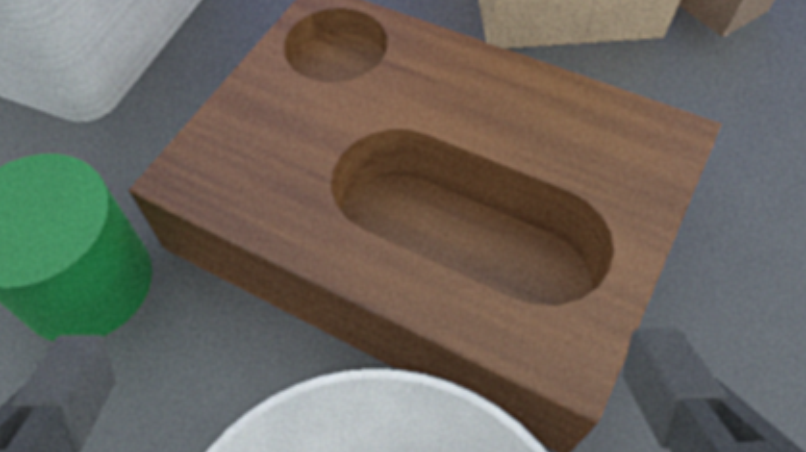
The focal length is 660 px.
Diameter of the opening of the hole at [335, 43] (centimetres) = 3.0cm
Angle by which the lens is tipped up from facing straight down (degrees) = 33°
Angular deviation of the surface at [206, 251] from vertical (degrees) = 0°
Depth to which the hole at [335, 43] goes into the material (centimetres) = 0.9cm
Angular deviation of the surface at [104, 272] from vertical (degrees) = 0°
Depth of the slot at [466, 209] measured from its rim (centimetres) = 2.0cm
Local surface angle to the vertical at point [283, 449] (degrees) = 21°
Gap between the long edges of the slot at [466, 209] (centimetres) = 3.4cm
